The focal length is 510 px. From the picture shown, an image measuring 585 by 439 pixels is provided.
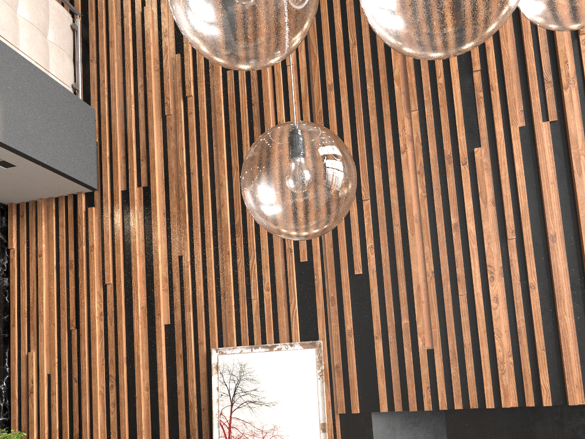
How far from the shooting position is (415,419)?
120 inches

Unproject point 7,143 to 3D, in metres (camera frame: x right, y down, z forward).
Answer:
(-1.60, -0.42, 2.93)

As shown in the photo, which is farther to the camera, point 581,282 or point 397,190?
point 397,190

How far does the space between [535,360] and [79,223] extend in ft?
10.2

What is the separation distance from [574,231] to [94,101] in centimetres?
331

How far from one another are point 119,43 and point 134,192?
1.16 m

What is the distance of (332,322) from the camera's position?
3.06 m

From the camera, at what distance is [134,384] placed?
3294 mm

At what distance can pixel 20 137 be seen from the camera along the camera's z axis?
3.04 m

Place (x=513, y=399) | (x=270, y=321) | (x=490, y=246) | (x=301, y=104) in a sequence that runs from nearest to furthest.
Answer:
1. (x=513, y=399)
2. (x=490, y=246)
3. (x=270, y=321)
4. (x=301, y=104)

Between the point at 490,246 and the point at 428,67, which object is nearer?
the point at 490,246

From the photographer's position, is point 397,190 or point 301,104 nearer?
point 397,190

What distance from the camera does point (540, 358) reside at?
2719 mm

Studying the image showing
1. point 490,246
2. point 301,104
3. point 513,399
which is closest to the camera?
point 513,399

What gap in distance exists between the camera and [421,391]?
9.34 feet

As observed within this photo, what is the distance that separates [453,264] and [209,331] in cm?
158

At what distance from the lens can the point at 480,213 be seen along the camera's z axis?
3.02 m

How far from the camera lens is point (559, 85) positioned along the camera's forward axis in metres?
3.10

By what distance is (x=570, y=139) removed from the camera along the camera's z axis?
2.97m

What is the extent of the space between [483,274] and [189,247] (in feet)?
6.16

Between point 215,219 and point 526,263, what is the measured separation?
195 centimetres

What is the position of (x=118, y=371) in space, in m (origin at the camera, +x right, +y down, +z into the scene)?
(-1.20, 1.03, 3.35)

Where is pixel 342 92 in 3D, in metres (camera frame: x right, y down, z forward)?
(0.32, -0.80, 3.40)
